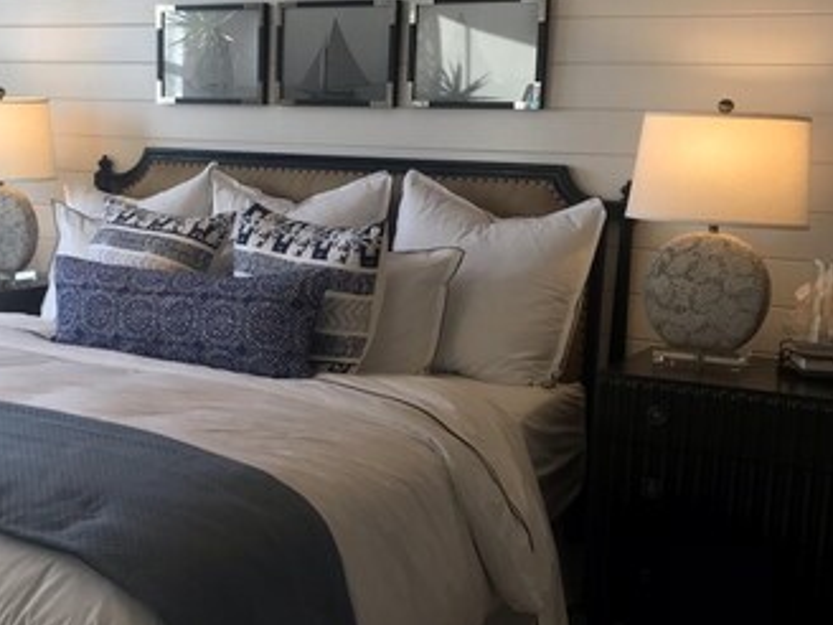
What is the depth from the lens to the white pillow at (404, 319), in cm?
342.6
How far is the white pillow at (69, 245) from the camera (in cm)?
406.6
